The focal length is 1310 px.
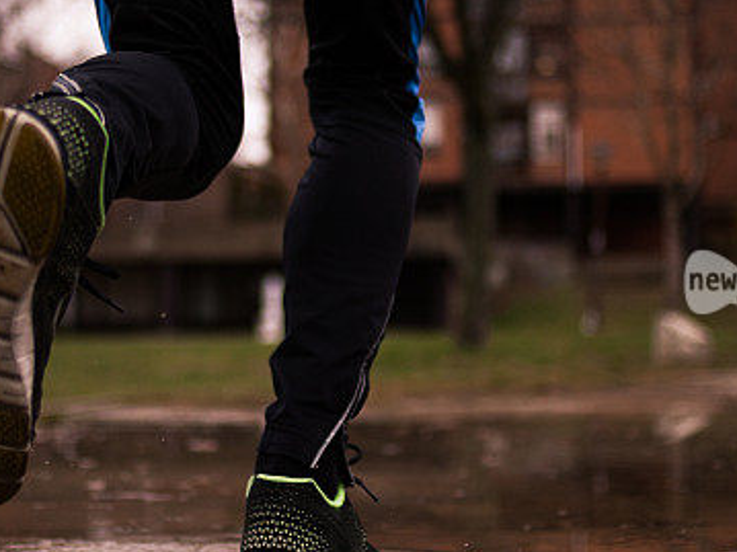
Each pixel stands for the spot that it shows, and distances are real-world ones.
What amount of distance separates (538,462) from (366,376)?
5.55 ft

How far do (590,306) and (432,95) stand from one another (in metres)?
15.0

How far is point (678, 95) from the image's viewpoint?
24476mm

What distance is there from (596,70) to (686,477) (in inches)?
923

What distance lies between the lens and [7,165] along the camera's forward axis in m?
1.36

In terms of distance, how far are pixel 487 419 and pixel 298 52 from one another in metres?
15.5

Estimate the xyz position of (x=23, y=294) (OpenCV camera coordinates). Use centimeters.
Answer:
(-37, 2, 138)

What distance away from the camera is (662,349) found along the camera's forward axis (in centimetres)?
1255

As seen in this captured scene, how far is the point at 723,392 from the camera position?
6973 mm

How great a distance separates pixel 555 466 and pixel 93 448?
1.52 metres

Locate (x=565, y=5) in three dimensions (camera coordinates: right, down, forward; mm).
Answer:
(3696, -5092, 24717)

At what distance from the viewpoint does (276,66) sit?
64.4ft

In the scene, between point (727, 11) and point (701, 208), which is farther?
point (701, 208)

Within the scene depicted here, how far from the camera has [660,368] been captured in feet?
34.8

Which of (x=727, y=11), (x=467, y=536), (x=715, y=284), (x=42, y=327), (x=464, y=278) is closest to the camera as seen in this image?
(x=42, y=327)

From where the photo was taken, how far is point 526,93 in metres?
41.8

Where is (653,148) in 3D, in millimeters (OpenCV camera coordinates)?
(5791, -2586, 26788)

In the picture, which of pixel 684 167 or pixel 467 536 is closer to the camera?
pixel 467 536

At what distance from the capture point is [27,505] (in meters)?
2.69

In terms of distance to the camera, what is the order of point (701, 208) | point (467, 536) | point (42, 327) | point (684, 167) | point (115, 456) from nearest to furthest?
1. point (42, 327)
2. point (467, 536)
3. point (115, 456)
4. point (684, 167)
5. point (701, 208)

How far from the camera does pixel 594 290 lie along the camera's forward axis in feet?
77.2

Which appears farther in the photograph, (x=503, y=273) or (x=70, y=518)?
(x=503, y=273)

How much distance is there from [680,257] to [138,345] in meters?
12.1
